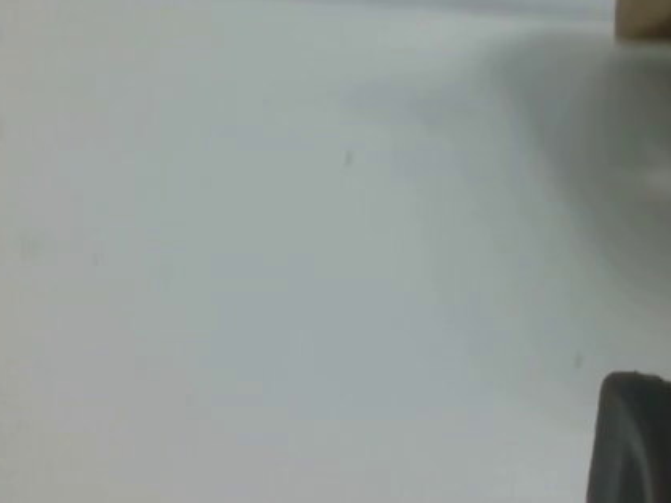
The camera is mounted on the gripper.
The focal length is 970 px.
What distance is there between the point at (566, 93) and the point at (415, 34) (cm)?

Roughly 12.4 cm

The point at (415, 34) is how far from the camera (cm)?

Roughly 69.6 cm

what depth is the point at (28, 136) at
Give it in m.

Roughly 0.509 m

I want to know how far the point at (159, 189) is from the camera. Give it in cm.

Roughly 47.4 cm

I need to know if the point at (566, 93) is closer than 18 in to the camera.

No

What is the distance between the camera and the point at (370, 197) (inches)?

Roughly 19.2 in

